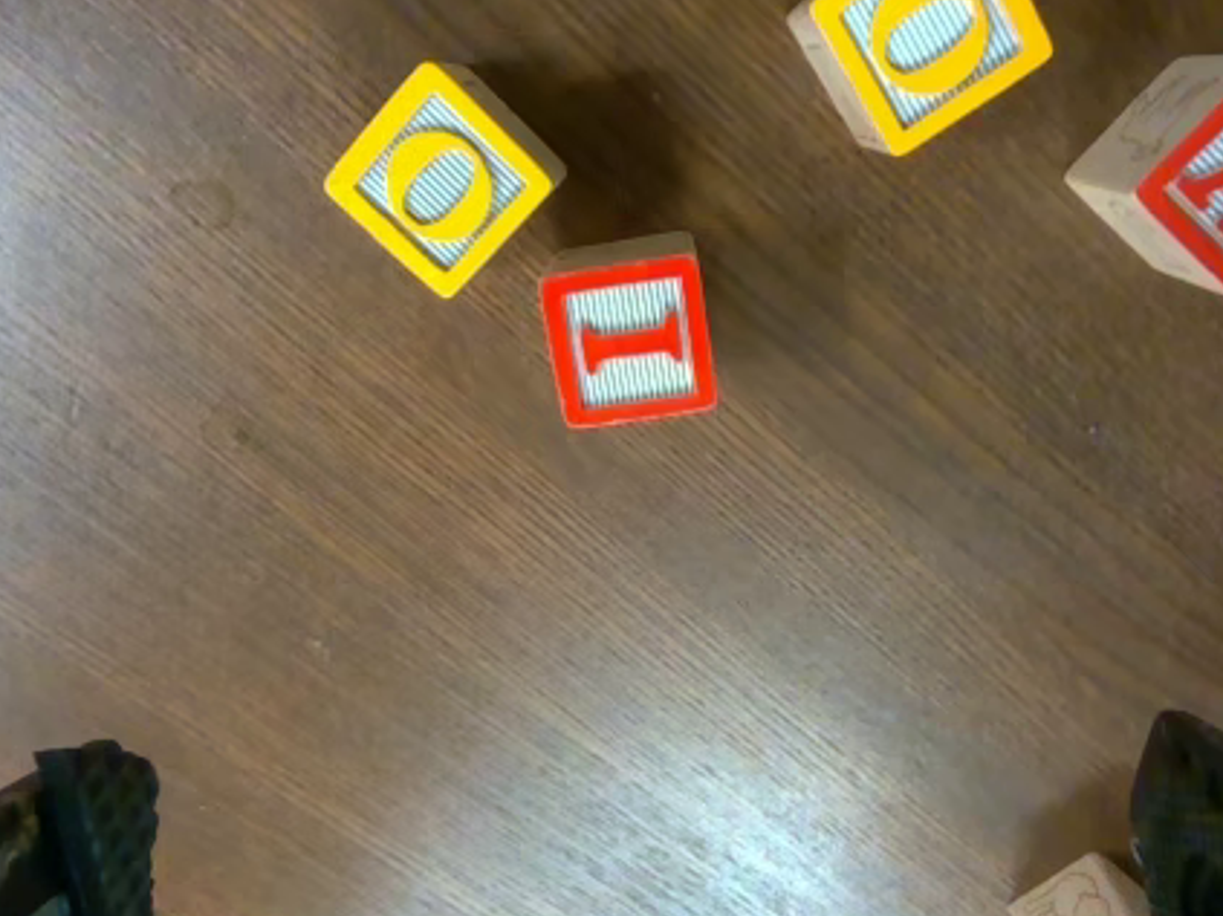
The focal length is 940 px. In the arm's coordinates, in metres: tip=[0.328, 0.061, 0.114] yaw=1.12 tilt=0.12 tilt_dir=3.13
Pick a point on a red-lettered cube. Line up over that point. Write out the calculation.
Red-lettered cube: pixel (623, 287)
Where the gripper would land: (640, 421)
Offset right in the image: about -0.003 m
Offset up in the image: about 0.035 m
Image right, in the arm's axes = (cos(yaw), sin(yaw)) = (cos(1.12), sin(1.12)) = (0.436, 0.900)
Image up, in the arm's axes = (-sin(yaw), cos(yaw)) = (-0.900, 0.436)
Move = offset right * image right + offset up * image up = -0.003 * (0.436, 0.900) + 0.035 * (-0.900, 0.436) = (-0.033, 0.013) m
Target = tip + move = (0.328, 0.061) + (-0.033, 0.013) = (0.295, 0.074) m
Length of the move = sqrt((-0.033)^2 + 0.013^2) = 0.035 m
Lined up to begin with (within 0.02 m)? 0.035 >= 0.02, so no
